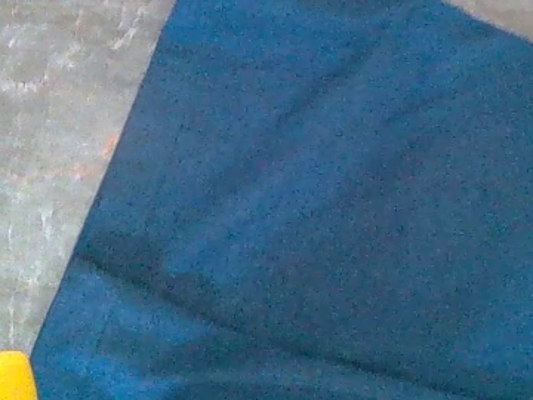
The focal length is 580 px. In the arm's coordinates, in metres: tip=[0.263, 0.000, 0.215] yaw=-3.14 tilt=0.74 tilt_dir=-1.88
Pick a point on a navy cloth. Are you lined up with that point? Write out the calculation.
Navy cloth: at (372, 206)
Where the gripper would land, going straight down: (189, 318)
Gap right in the picture: about 0.098 m
Gap up in the picture: about 0.059 m
Picture right, in the arm's axes = (cos(yaw), sin(yaw)) = (cos(-3.14), sin(-3.14)) = (-1.000, -0.002)
Picture up, in the arm's axes = (-sin(yaw), cos(yaw)) = (0.002, -1.000)
Move = gap right * picture right + gap up * picture up = 0.098 * (-1.000, -0.002) + 0.059 * (0.002, -1.000) = (-0.098, -0.059) m
Goal = tip + move = (0.263, 0.000) + (-0.098, -0.059) = (0.165, -0.059) m
Distance to move = sqrt((-0.098)^2 + (-0.059)^2) = 0.114 m
Lined up (within 0.02 m)? 0.114 >= 0.02, so no
